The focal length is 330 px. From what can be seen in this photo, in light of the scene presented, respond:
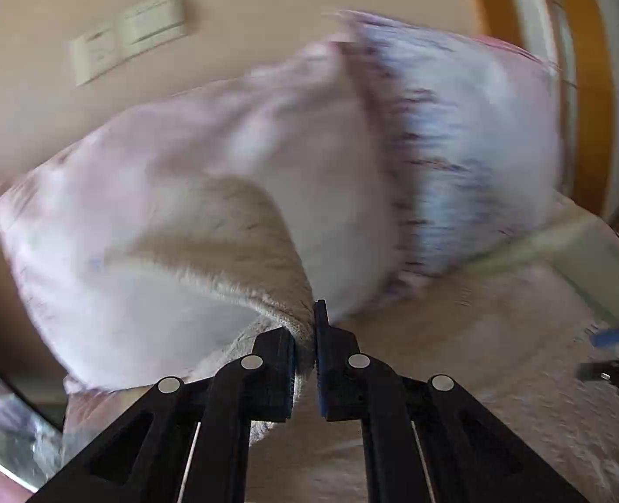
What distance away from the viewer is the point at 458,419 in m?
0.06

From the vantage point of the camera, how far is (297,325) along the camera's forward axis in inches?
3.90

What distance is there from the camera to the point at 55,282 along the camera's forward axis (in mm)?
291

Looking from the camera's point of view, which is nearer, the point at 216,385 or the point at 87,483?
the point at 87,483

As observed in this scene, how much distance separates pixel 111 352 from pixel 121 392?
0.08 metres

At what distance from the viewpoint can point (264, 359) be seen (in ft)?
0.28

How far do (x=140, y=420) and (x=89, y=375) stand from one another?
1.371 feet

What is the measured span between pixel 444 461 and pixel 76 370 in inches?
19.18

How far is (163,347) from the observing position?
1.070 ft

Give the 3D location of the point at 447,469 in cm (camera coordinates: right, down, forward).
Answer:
(2.9, 4.4, 4.9)

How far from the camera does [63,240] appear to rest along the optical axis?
274 millimetres

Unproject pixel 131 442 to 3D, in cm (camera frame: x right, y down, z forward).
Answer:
(-4.1, 4.4, 5.4)

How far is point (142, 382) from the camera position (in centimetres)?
34.4

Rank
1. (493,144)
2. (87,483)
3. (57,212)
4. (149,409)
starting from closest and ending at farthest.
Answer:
(87,483), (149,409), (57,212), (493,144)

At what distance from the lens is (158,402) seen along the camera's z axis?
0.07m

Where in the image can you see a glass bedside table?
[9, 438]

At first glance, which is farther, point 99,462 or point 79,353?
point 79,353

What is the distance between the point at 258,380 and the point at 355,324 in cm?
34.7
